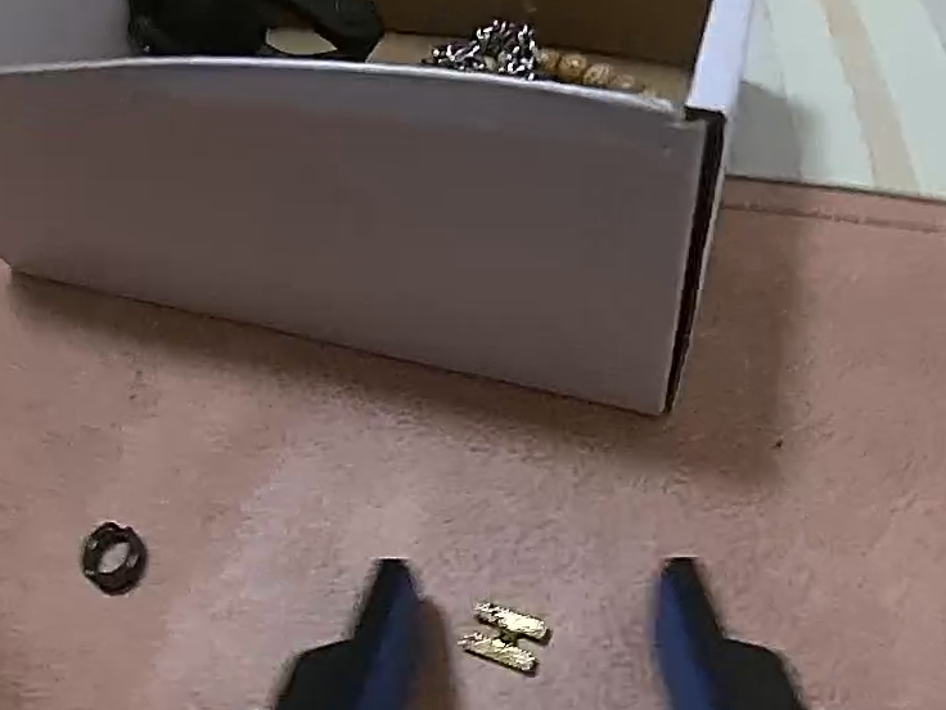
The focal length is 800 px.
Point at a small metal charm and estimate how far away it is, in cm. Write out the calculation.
Location: (486, 642)
Opposite edges: (464, 635), (537, 663)
Size in the image = √((537 − 464)² + (663 − 635)²) = 78 px
Real size ≈ 1.3 cm
Distance from the camera = focal length × real size ÷ size in the image = 800 × 1.3 ÷ 78 = 13.3 cm
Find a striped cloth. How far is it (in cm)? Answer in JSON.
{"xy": [928, 50], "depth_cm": 21.5}
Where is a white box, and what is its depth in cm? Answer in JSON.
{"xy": [444, 218], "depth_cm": 11.8}
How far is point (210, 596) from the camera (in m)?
0.130
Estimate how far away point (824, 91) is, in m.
0.203
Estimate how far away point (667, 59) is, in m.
0.207
